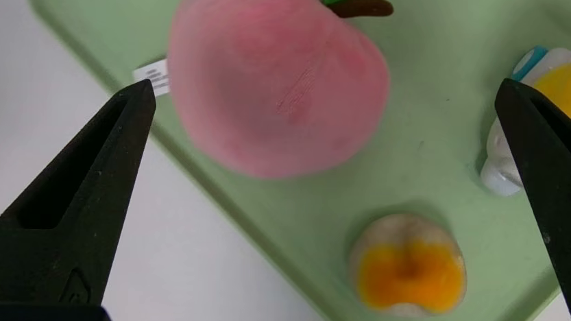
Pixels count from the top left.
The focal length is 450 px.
> How wide must the gripper open to fit around the pink plush peach? A rough figure will do. Reply in plain English.
About 12 cm across.
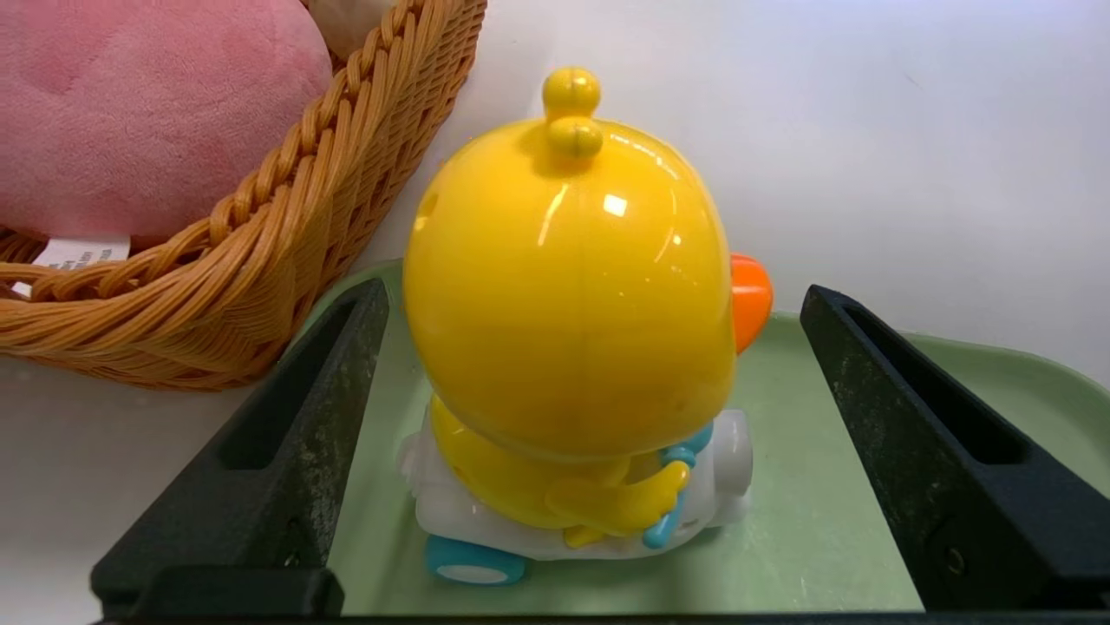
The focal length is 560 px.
> How wide must the gripper open to fit around the yellow duck toy? A rough figure will do. Reply in plain English.
About 5 cm across.
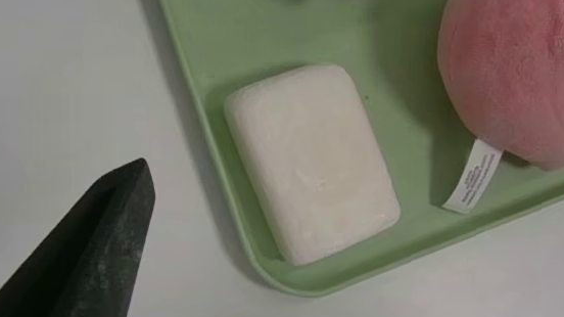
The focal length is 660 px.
> How wide must the gripper open to fit around the white soap bar? A rough figure will do. Reply in plain English.
About 6 cm across.
